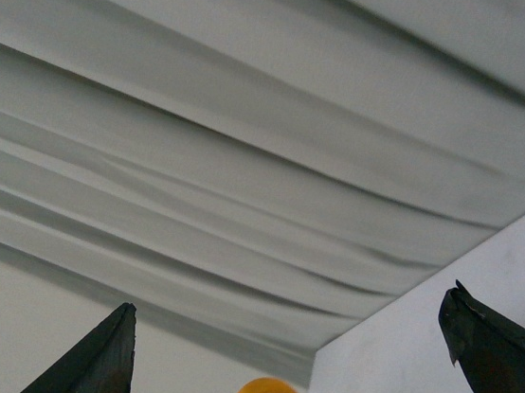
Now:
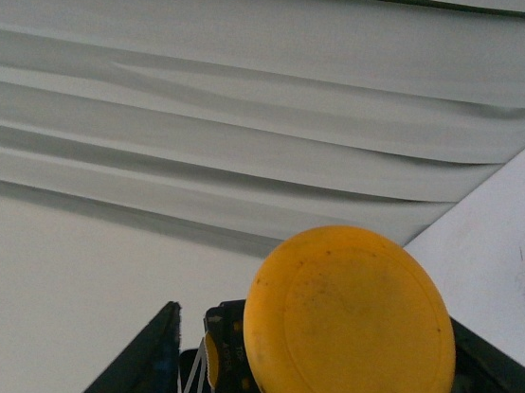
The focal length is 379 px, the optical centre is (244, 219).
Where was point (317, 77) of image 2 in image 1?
[267, 210]
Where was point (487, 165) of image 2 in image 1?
[387, 295]
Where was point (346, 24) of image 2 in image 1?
[293, 182]
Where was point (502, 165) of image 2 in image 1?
[397, 297]
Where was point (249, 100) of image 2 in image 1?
[210, 212]
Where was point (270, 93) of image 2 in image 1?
[228, 211]
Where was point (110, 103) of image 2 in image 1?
[89, 187]
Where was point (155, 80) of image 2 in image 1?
[136, 181]
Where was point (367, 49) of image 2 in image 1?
[306, 201]
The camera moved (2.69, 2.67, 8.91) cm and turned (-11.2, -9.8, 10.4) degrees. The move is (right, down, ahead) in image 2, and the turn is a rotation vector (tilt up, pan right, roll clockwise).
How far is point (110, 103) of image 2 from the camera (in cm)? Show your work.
In image 1: (89, 187)
Lens distortion: small
With the camera's turn undone = (89, 187) rotated by (11.2, 9.8, -10.4) degrees = (147, 137)
Parallax in x = 147 - 110 = 37 px
Pixels from centre = 147 - 244 = -97 px
Depth = (focal length * move right - pixels from centre * move ahead) / parallax = (379 * 2.69 - (-97) * 8.91) / 37 = (1019.51 - (-864.27)) / 37 = 1883.78 / 37 = 50.9 cm
